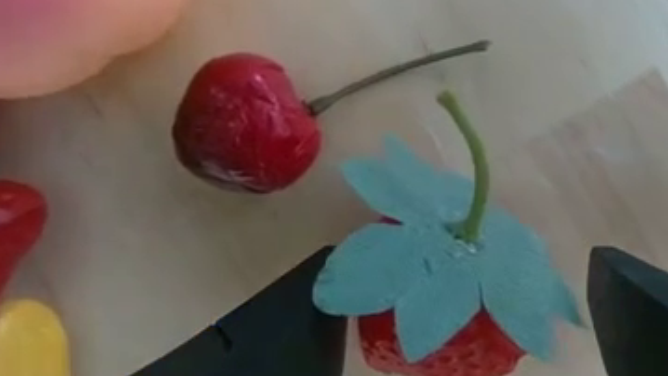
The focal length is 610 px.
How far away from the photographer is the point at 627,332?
86 millimetres

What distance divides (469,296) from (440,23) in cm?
5.0

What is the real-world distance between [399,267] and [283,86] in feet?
0.117

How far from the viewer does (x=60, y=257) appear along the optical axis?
123mm

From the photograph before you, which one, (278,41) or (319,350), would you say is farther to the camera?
(278,41)

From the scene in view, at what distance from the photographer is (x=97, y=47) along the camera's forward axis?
0.303 ft

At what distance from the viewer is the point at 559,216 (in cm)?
11.1

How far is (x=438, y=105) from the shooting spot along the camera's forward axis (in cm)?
11.2

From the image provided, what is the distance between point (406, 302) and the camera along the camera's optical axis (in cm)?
9.7

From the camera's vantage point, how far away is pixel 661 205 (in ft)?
0.357

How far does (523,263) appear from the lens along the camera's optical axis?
103mm

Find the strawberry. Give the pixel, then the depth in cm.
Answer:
[434, 337], 9.6 cm

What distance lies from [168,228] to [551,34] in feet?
0.265

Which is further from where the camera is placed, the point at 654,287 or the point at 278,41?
the point at 278,41

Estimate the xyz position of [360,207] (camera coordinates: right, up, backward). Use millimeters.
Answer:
(5, -4, -116)

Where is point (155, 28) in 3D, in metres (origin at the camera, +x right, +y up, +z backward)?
(-0.028, 0.025, -0.099)
